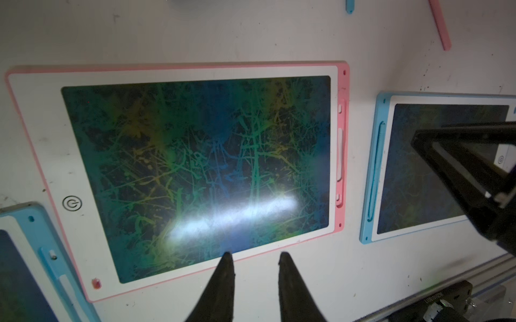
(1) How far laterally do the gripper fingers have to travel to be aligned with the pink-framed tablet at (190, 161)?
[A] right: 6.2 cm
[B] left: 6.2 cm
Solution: B
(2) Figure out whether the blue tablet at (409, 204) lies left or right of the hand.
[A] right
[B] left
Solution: A
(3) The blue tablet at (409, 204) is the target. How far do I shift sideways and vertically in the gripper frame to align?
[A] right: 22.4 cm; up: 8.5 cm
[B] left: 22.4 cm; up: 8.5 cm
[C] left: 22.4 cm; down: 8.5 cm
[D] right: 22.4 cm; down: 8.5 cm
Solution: D
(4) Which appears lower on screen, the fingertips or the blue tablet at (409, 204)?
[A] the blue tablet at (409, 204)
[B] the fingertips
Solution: B
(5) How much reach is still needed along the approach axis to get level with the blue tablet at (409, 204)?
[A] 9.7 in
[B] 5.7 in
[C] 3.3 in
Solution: B
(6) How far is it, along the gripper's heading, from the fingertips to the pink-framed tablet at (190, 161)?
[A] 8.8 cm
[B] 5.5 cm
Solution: A
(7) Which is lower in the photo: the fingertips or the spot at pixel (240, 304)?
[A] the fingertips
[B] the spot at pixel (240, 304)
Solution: B
